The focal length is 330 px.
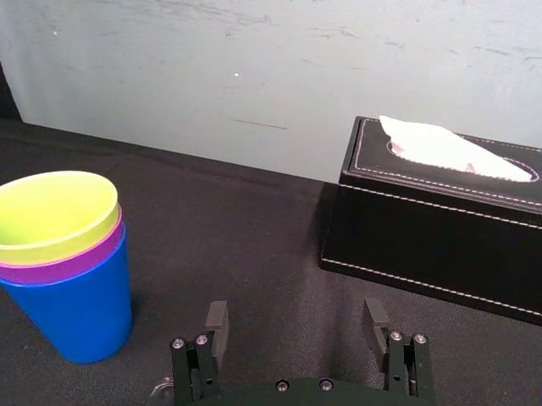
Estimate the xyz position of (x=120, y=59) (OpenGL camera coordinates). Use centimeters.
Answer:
(-31.4, 30.5, -67.6)

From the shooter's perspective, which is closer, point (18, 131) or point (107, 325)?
point (107, 325)

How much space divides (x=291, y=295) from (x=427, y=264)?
0.107 metres

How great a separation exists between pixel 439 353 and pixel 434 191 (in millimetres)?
113

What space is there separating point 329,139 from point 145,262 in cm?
46.2

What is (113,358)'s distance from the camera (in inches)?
8.18

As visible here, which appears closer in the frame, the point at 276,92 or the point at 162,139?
the point at 276,92

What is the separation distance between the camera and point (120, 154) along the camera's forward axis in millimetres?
425

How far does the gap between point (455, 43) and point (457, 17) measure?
0.116ft

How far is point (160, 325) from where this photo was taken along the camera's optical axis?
230mm

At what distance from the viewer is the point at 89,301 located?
169 mm

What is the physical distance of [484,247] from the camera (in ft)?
0.764

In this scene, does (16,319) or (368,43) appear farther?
(368,43)

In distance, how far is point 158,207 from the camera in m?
0.340

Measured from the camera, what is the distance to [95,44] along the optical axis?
0.674 meters

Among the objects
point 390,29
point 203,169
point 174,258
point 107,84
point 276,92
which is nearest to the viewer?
point 174,258

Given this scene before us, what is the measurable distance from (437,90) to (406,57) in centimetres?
7.5

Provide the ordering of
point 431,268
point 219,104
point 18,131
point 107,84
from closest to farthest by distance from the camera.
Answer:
point 431,268 → point 18,131 → point 219,104 → point 107,84

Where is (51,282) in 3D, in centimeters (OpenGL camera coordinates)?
(-10.1, -3.4, -14.9)

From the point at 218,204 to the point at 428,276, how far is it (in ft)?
0.693

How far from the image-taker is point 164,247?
0.294 metres

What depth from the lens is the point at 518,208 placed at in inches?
8.36

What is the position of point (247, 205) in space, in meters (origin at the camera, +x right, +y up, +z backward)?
(-0.028, 0.003, -0.356)
